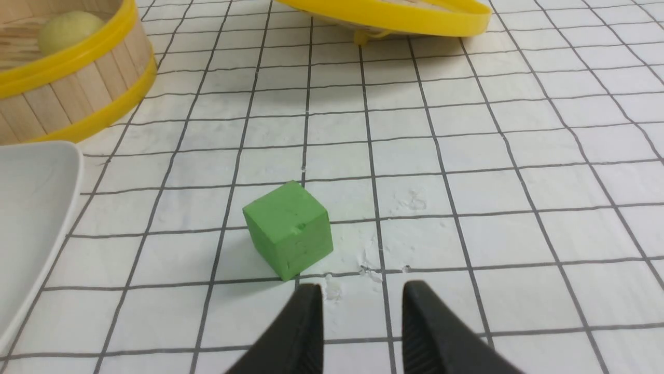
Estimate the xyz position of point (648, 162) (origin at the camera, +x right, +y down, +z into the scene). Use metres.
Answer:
(0.202, -0.022, 0.312)

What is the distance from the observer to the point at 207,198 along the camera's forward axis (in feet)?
1.04

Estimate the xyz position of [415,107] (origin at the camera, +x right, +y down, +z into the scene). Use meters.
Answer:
(0.059, -0.070, 0.378)

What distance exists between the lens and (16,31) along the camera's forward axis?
0.46 metres

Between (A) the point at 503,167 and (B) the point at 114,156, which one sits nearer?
(A) the point at 503,167

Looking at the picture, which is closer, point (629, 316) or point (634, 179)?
point (629, 316)

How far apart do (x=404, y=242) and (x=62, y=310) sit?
0.640 feet

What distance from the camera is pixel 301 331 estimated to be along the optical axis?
87 millimetres

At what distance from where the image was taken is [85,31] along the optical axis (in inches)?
15.97

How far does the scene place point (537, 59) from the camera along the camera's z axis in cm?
41.9

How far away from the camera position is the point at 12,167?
0.33 metres

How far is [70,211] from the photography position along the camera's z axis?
28.5 cm

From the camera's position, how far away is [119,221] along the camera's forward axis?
1.012ft

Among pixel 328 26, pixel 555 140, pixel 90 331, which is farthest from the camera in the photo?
pixel 328 26

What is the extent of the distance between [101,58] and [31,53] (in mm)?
109

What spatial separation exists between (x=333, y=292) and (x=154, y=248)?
21.1cm

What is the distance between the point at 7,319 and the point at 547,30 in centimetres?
48.2
